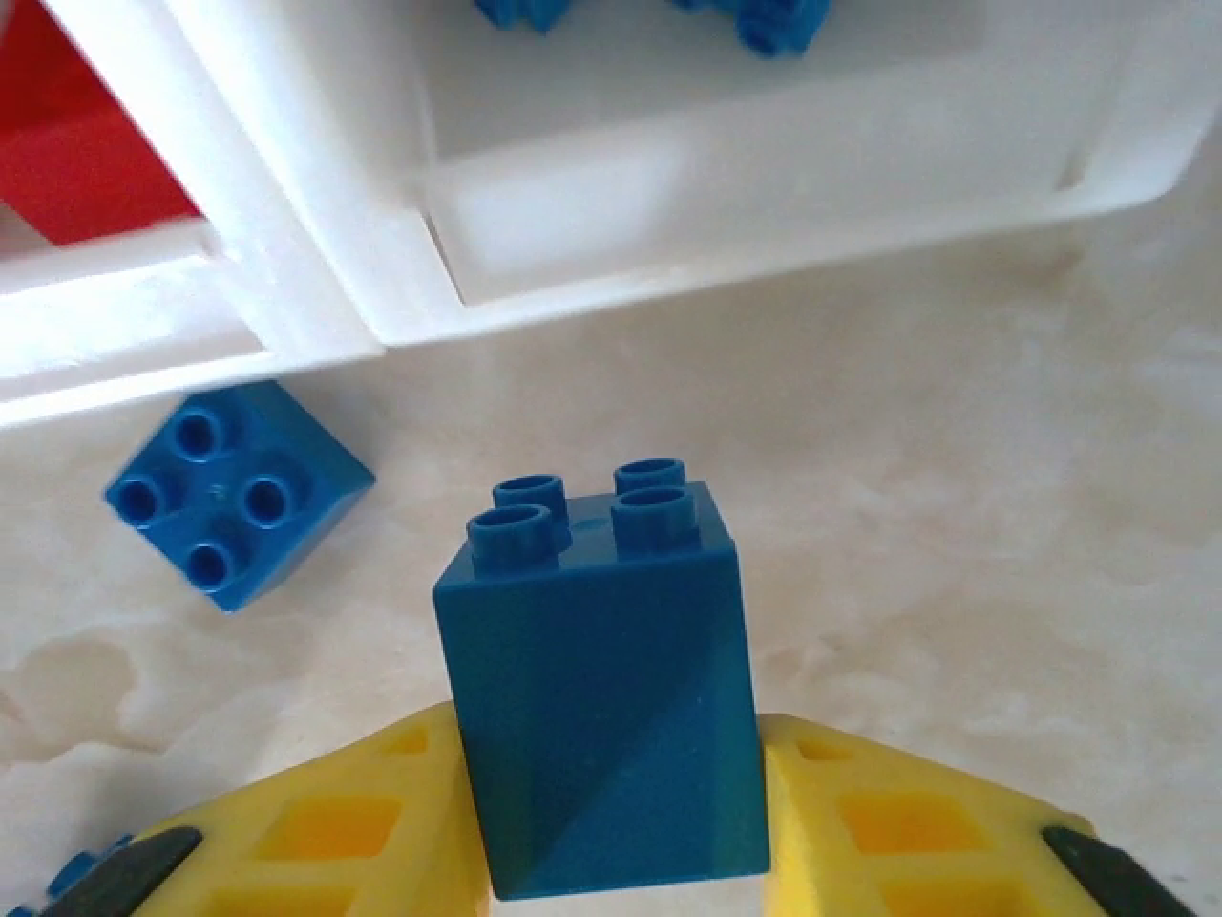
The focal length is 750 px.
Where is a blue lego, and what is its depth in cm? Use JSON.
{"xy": [239, 486], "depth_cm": 13.1}
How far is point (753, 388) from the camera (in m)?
0.14
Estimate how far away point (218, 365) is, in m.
0.12
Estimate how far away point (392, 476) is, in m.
0.15
